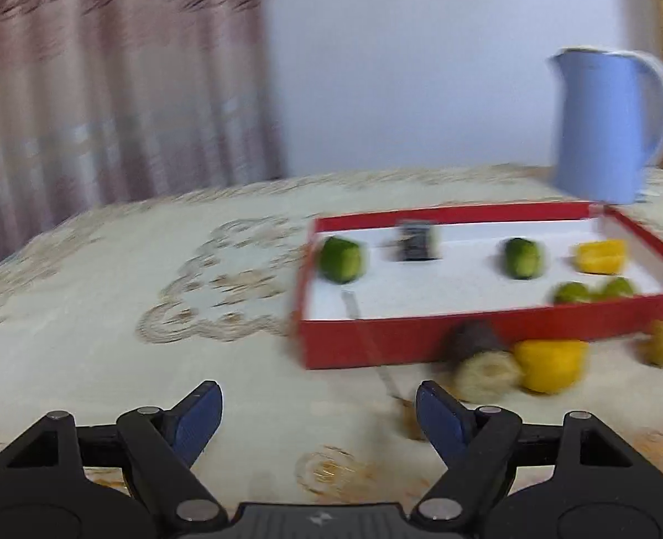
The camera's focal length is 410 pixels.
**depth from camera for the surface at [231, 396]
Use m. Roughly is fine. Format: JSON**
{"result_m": 0.22}

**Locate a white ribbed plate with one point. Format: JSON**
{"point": null}

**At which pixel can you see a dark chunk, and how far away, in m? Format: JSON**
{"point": [415, 242], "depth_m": 0.35}

